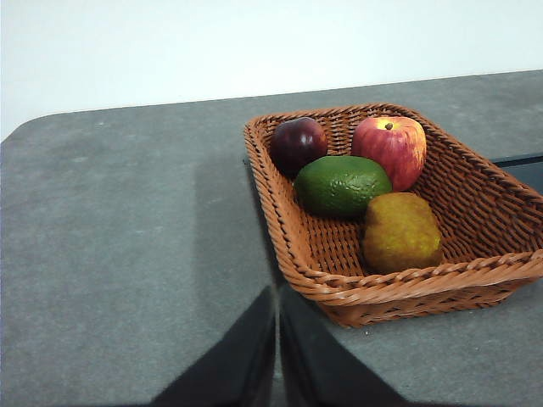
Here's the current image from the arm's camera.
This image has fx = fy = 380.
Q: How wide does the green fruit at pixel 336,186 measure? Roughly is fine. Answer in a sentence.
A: The green fruit at pixel 336,186 measures 0.05 m across.
